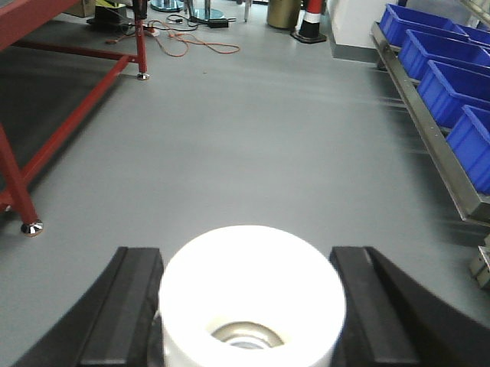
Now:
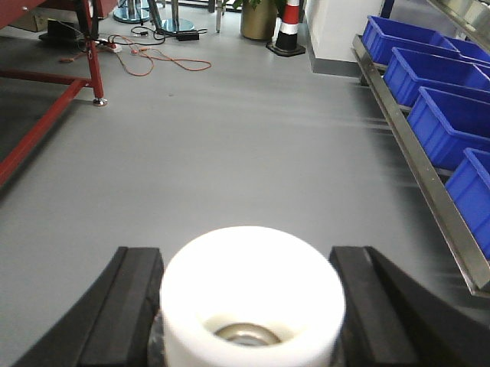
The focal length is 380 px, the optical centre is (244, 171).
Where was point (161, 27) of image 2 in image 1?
[195, 15]
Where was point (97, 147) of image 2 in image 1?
[140, 114]
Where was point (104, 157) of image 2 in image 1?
[147, 122]
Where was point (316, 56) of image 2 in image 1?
[337, 42]
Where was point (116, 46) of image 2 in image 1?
[155, 30]
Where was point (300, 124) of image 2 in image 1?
[321, 101]
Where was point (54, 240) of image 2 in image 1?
[109, 185]
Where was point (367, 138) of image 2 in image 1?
[382, 115]
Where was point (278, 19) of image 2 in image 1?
[302, 9]
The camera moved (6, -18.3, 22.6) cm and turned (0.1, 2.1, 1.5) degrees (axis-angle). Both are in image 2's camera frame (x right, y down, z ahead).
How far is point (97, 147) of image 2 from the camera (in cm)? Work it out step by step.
Same point in image 1: (140, 114)
Lens distortion: small
Without the rotation = (140, 114) rotated by (-0.1, -2.1, -1.5) degrees = (123, 117)
Shift in y = 117 - 147 = -30 px
Pixels from centre = 117 - 171 = -54 px
Depth = (focal length * move down - pixels from centre * move ahead) / shift = (380 * (-18.3) - (-54) * 22.6) / (-30) = (-6954 - (-1220.4)) / (-30) = -5733.6 / (-30) = 191.1 cm
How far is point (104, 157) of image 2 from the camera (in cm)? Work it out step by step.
Same point in image 1: (147, 122)
Lens distortion: small
Without the rotation = (147, 122) rotated by (-0.1, -2.1, -1.5) degrees = (131, 125)
Shift in y = 125 - 157 = -32 px
Pixels from centre = 125 - 171 = -46 px
Depth = (focal length * move down - pixels from centre * move ahead) / shift = (380 * (-18.3) - (-46) * 22.6) / (-32) = (-6954 - (-1039.6)) / (-32) = -5914.4 / (-32) = 184.8 cm
